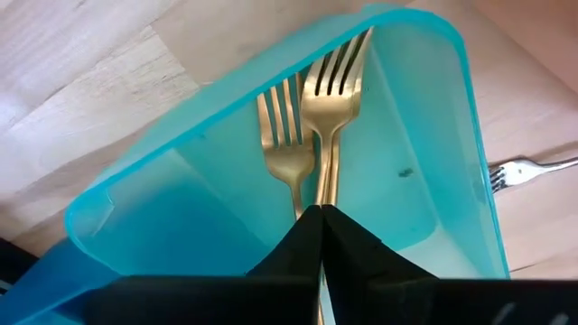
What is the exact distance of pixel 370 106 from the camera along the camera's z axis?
0.481ft

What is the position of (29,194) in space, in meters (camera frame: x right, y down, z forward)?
(-0.150, 0.017, 0.166)

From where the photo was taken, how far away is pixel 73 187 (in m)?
0.164

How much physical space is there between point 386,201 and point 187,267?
0.123 metres

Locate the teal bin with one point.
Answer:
[433,107]

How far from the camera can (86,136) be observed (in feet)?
0.481

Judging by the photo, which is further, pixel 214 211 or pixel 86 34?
pixel 214 211

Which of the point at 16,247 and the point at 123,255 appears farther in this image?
the point at 16,247

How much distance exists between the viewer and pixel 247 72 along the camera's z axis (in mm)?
124

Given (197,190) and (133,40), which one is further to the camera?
(197,190)

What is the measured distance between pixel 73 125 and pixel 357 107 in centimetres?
13.8

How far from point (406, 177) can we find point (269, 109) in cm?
9.4

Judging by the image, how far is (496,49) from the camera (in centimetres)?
13.3

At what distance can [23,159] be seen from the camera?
0.498ft

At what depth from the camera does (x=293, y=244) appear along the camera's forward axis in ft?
0.235

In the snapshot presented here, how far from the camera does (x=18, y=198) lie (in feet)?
0.546

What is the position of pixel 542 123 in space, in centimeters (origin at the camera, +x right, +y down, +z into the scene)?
(13.8, -2.3, 15.9)

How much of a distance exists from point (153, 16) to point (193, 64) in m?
0.023
